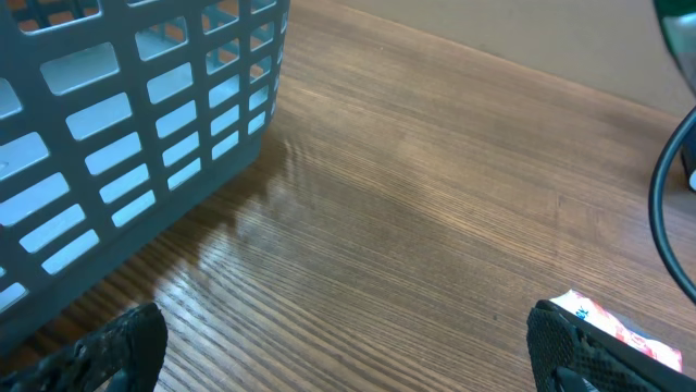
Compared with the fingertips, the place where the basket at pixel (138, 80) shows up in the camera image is higher.
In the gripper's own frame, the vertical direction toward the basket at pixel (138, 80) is up.
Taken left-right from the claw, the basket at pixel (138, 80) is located 91mm to the left.
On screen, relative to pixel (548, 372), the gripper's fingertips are higher.
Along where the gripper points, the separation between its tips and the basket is 88mm.
